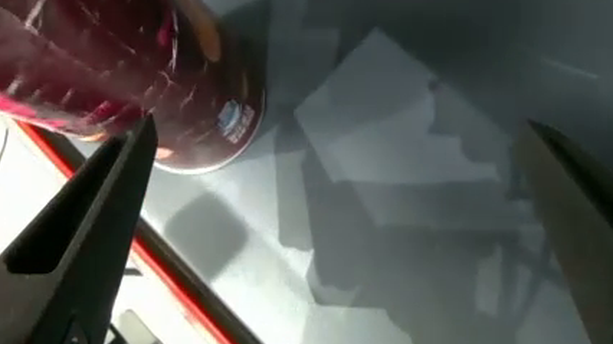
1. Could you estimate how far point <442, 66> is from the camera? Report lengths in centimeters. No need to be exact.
about 23 centimeters
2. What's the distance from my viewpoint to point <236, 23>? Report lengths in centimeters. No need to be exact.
about 24 centimeters
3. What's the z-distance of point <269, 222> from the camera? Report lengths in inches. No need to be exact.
about 9 inches
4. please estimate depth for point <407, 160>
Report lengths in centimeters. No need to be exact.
about 22 centimeters
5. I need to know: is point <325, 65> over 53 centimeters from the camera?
no
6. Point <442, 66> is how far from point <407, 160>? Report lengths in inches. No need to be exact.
about 2 inches
